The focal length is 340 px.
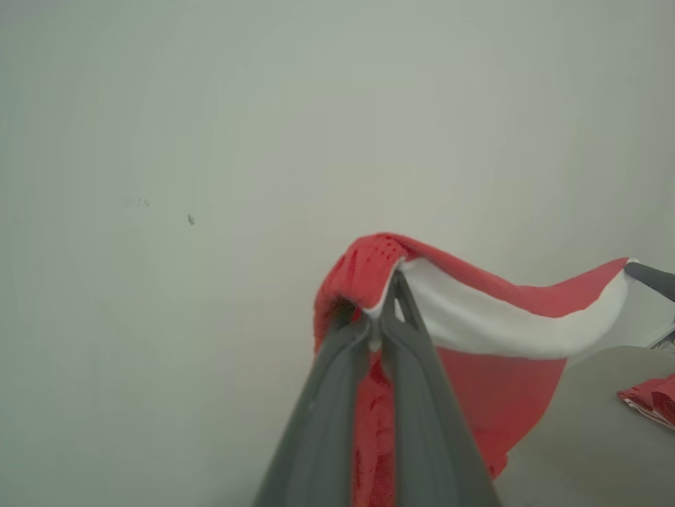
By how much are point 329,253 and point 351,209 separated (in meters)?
0.053

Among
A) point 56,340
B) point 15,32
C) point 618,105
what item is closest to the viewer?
point 15,32

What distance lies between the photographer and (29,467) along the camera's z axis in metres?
0.291

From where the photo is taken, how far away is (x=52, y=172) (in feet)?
0.849

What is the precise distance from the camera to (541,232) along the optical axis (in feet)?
1.771

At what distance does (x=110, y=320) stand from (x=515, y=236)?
52.0 cm

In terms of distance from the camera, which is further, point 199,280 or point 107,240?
point 199,280

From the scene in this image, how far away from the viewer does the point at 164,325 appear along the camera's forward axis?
0.316 m

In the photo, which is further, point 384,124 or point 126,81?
point 384,124

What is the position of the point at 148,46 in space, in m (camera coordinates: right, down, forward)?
(-0.139, -0.152, 0.265)

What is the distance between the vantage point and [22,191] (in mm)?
254

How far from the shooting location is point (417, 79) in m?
0.367

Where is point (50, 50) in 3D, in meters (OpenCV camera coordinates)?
(-0.193, -0.136, 0.242)

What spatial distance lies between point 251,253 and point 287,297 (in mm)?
61

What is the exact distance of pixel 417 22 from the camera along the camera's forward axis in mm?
349

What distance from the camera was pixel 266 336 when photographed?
1.194 ft

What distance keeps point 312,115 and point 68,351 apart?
28.9 centimetres
